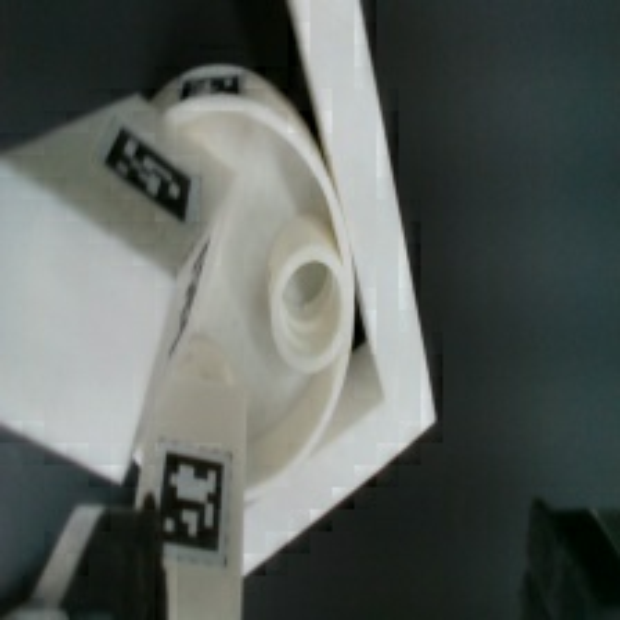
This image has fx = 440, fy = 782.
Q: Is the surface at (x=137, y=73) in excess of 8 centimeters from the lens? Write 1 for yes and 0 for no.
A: 1
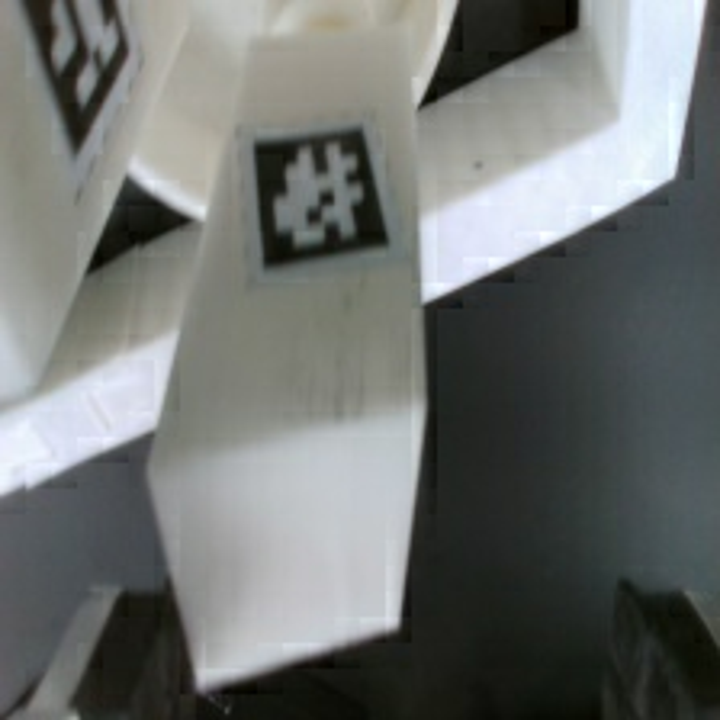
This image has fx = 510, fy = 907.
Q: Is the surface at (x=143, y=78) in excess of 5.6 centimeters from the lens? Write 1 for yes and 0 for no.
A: 1
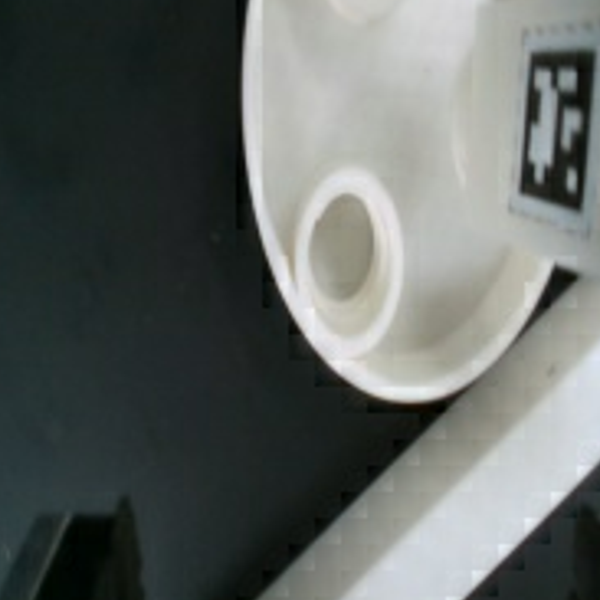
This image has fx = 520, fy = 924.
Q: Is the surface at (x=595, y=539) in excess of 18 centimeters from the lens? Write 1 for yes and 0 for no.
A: 0
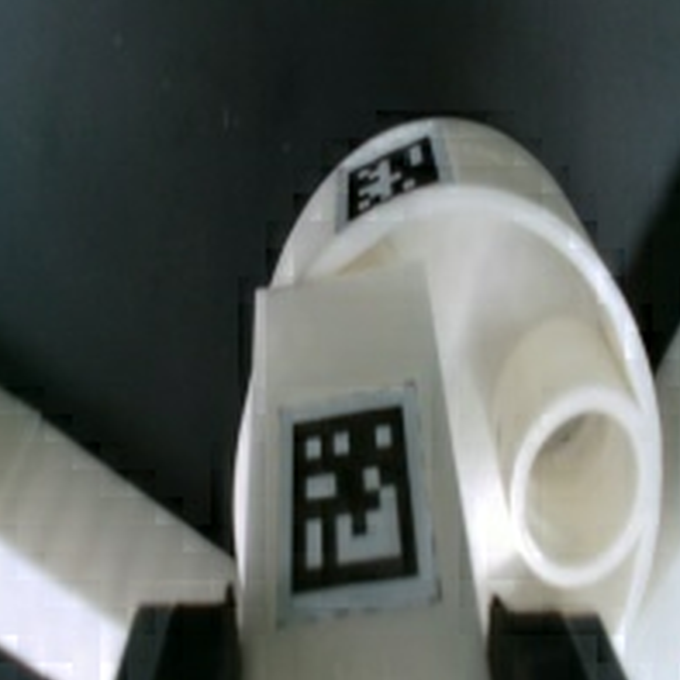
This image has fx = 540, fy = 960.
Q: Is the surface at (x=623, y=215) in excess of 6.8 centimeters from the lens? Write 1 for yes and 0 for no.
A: 1
